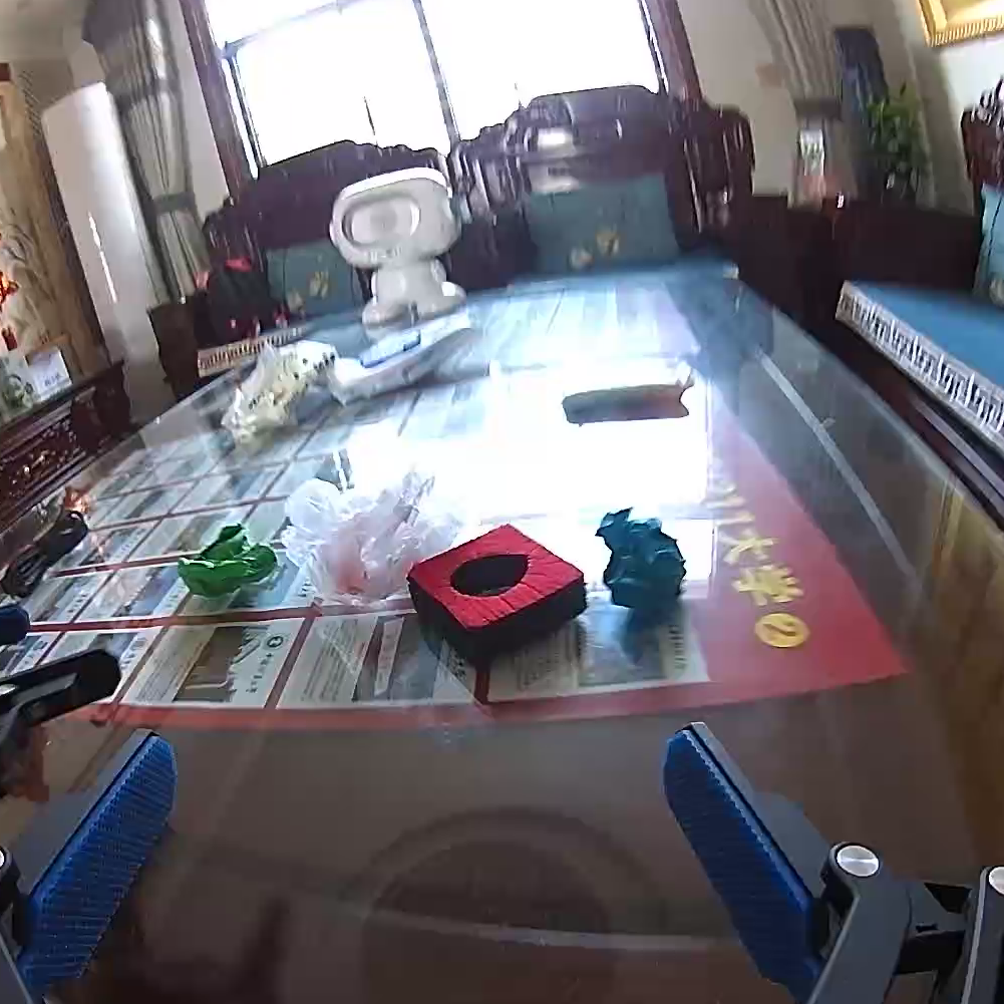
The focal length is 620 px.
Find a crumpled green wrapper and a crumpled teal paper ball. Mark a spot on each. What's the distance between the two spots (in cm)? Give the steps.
Crumpled green wrapper: pixel (226, 565), depth ≈ 36.1 cm
Crumpled teal paper ball: pixel (642, 562), depth ≈ 26.6 cm
Difference in the image plane ≈ 21.7 cm
Depth difference = 36.1 - 26.6 = 9.5 cm
Distance = √(difference in the image plane² + depth difference²) = √(21.7² + 9.5²) = 23.7 cm
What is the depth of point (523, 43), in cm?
172.8
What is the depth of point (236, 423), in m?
0.67
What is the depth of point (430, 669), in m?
0.29
